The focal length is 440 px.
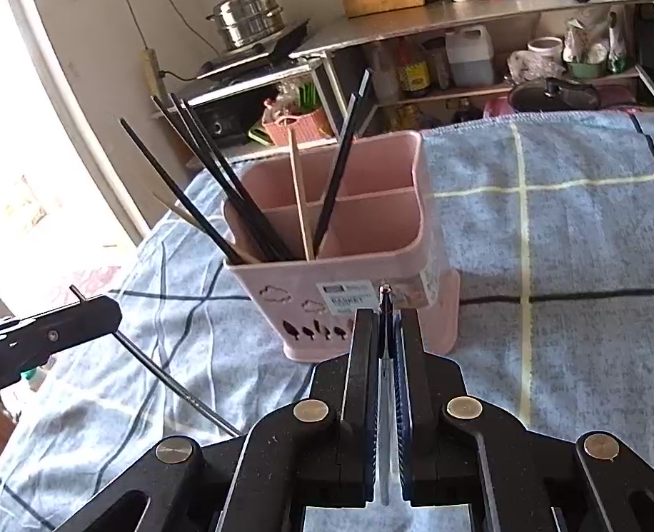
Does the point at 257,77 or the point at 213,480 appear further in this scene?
the point at 257,77

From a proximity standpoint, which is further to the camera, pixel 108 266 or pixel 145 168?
pixel 108 266

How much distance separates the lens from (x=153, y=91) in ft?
4.908

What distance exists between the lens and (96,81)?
130.8cm

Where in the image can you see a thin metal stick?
[384, 419]

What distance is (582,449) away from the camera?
6.4cm

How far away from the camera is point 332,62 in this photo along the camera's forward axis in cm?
124.4

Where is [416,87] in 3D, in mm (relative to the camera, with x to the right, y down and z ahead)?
(321, -652, 1493)

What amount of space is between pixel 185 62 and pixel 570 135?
164.7cm

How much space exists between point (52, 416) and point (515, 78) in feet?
5.079

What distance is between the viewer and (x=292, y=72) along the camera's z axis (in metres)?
1.248

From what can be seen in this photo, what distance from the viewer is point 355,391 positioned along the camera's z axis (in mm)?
90

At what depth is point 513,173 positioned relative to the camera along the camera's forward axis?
44.6 centimetres

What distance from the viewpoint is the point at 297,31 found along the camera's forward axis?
57.13 inches

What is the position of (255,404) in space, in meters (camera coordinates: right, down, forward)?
(-0.060, 0.114, 0.348)

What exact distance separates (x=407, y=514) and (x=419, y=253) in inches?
6.53

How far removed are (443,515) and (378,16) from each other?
5.004 ft

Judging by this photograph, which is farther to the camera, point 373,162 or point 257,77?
point 257,77
